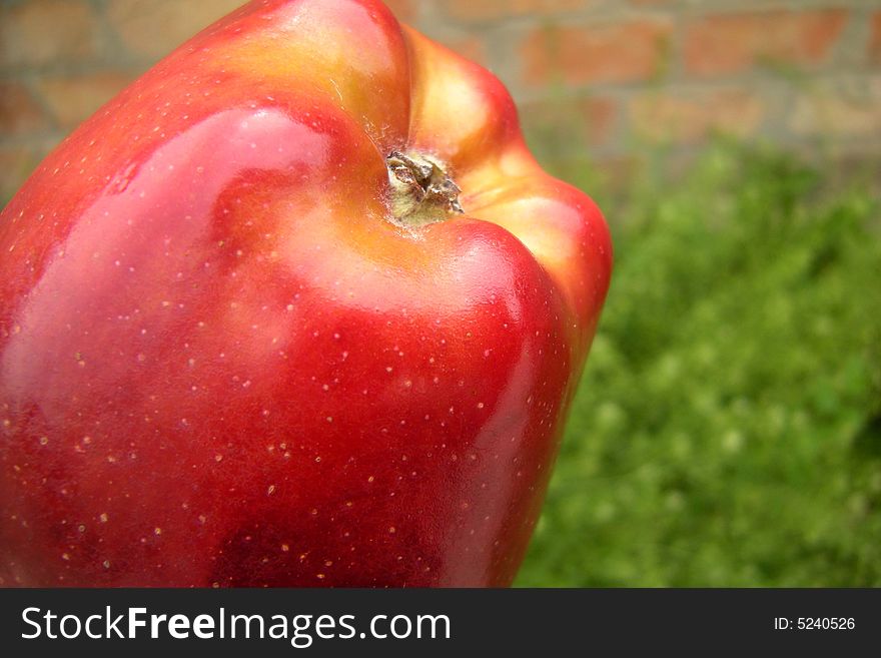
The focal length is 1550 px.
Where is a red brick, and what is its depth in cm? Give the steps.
Position in the image: (761, 39)
Opposite edges: (685, 49), (841, 29)
Size in pixels = √((841 - 685)² + (49 - 29)²) = 157 px
Real size ≈ 21.0 cm
Depth = focal length · real size / size in pixels = 1550 · 21.0 / 157 = 207.3 cm
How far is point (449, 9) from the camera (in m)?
1.995
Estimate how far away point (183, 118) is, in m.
0.950
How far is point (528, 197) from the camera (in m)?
1.042
